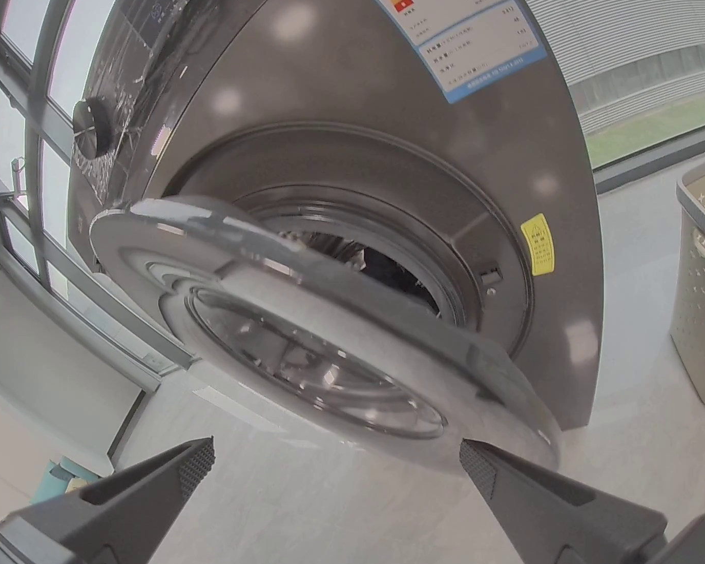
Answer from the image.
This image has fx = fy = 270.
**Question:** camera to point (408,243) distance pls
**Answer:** approx. 217 millimeters

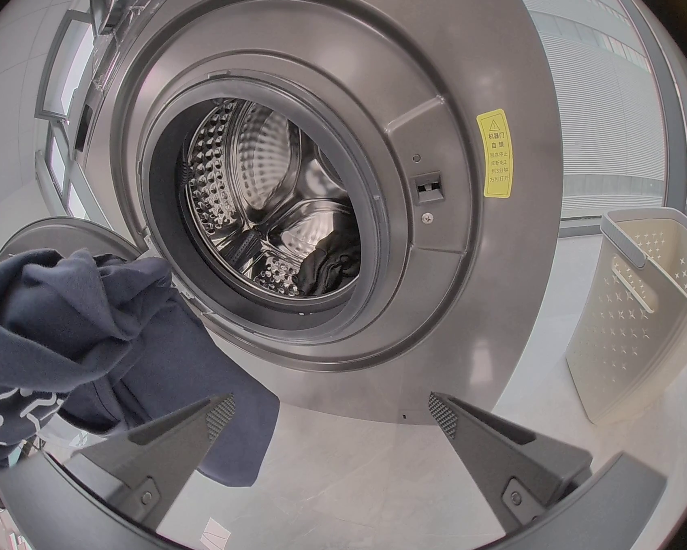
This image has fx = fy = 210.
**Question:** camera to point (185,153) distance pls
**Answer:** approx. 218 millimeters

